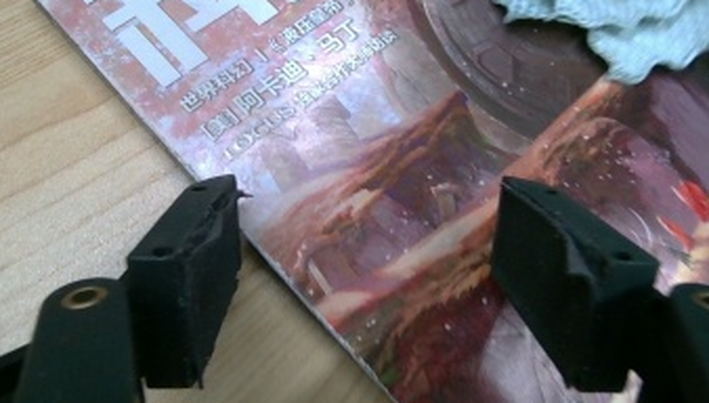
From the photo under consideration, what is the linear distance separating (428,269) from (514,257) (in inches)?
0.93

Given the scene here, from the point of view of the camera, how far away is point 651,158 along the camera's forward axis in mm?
123

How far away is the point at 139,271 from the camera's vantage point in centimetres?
6.5

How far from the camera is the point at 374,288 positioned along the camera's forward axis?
0.10 m

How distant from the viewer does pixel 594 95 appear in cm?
12.8

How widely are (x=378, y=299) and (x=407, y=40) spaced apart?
71mm

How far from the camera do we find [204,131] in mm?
109

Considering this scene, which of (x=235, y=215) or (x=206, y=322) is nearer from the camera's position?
(x=206, y=322)

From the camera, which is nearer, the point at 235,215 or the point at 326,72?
the point at 235,215

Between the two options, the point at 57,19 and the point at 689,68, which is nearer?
the point at 57,19

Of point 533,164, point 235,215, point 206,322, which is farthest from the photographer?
point 533,164

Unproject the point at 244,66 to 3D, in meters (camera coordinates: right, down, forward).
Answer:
(-0.029, -0.036, 0.116)

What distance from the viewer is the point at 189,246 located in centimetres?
6.9

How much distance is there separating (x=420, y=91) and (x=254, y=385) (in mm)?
82

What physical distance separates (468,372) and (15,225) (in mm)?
107

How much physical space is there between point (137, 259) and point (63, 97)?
7.6 centimetres

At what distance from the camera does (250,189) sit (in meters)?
0.11

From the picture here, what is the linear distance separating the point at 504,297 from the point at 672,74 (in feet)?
0.29

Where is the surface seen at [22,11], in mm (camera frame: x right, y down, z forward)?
(-95, -54, 120)

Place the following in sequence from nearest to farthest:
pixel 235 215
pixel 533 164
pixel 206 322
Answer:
pixel 206 322, pixel 235 215, pixel 533 164

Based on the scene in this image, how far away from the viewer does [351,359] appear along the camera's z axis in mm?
102

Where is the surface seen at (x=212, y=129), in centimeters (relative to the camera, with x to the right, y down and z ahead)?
(-3.5, -1.8, 10.9)

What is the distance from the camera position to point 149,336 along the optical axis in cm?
6.7
